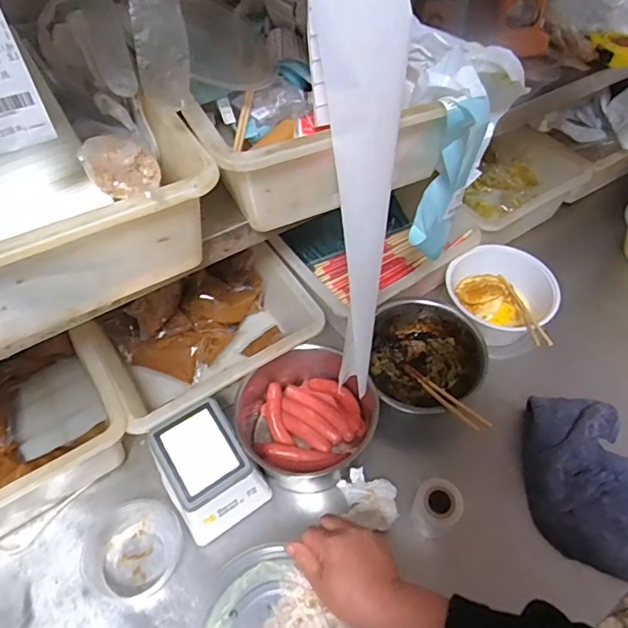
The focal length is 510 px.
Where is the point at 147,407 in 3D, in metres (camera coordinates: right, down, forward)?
(-0.233, 0.128, 0.742)

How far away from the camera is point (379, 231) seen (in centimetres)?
48.6

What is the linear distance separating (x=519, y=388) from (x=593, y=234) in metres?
0.401

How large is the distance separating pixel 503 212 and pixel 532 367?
33.6 centimetres

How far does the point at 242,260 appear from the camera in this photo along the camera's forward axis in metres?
0.785

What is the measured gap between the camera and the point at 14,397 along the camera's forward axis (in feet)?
2.389

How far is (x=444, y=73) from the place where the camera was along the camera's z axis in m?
0.455

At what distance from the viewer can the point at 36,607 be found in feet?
1.969

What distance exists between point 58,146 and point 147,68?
163 mm

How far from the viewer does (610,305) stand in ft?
2.822

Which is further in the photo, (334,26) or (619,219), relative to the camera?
(619,219)

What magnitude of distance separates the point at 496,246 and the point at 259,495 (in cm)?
51.7

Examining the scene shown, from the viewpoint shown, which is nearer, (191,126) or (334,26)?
(334,26)

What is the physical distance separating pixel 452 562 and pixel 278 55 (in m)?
0.641

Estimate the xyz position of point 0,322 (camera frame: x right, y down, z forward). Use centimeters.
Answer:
(-24.6, 0.4, 41.9)

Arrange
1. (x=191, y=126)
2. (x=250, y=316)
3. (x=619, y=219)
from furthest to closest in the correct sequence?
(x=619, y=219) > (x=250, y=316) > (x=191, y=126)

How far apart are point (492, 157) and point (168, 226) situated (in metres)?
0.809

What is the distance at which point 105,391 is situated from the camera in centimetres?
62.2

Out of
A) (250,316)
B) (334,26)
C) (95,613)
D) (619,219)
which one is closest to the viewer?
(334,26)

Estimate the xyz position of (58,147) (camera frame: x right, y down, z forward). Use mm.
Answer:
(-235, -155, 475)

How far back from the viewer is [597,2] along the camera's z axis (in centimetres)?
72.9

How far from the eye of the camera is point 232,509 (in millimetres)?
618
